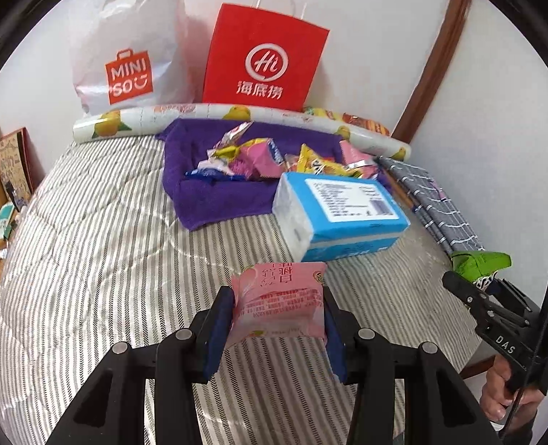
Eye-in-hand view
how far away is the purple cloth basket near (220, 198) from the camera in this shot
9.1 inches
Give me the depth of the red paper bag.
13.7 inches
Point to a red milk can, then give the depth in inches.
I'd need a view that shows the red milk can, and this one doesn't.
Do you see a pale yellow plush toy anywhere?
nope
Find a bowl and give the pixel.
This image doesn't seem to have a bowl in it.
